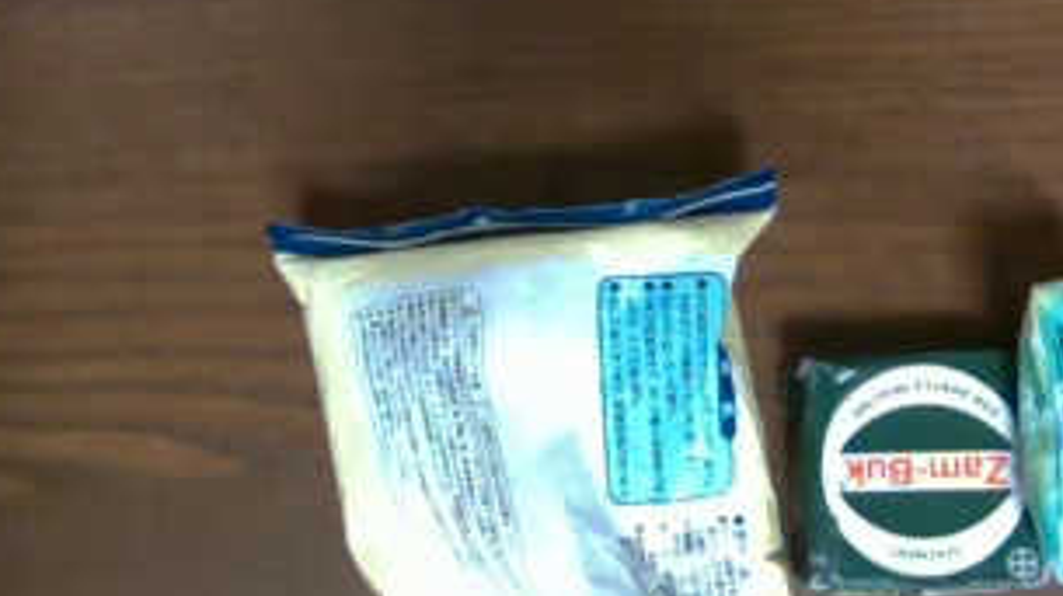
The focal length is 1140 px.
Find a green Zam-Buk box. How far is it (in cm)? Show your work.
Position in the image: (907, 496)
Endpoints: (911, 358), (924, 595)
Apparent size = √((924 - 911)² + (595 - 358)²) = 237 px
Actual size ≈ 6.2 cm
Distance from the camera = focal length · actual size / apparent size = 1140 · 6.2 / 237 = 29.8 cm
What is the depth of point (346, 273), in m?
0.293
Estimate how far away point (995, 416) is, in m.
0.297
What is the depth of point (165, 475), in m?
0.323
